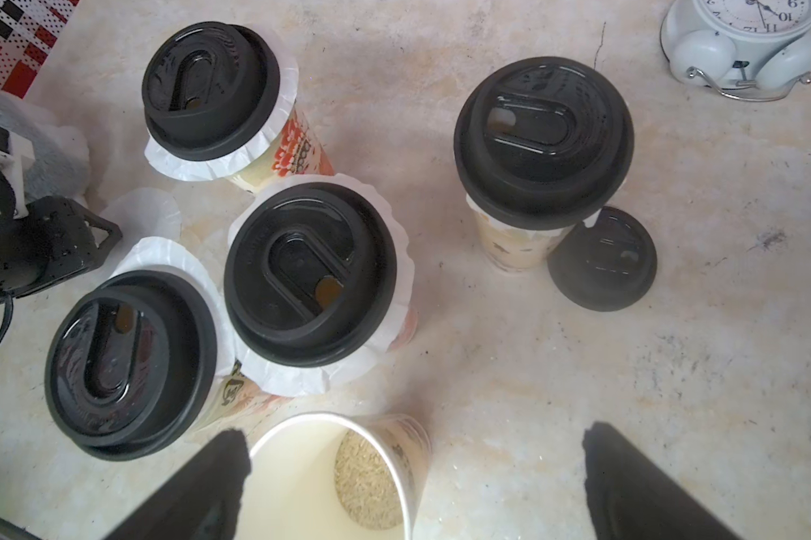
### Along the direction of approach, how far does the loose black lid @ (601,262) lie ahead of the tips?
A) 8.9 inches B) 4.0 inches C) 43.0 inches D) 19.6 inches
A

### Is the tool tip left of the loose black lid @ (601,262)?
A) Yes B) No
A

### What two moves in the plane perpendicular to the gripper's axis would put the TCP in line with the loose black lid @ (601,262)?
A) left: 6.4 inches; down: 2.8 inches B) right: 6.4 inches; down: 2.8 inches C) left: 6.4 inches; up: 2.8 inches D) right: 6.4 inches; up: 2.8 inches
B

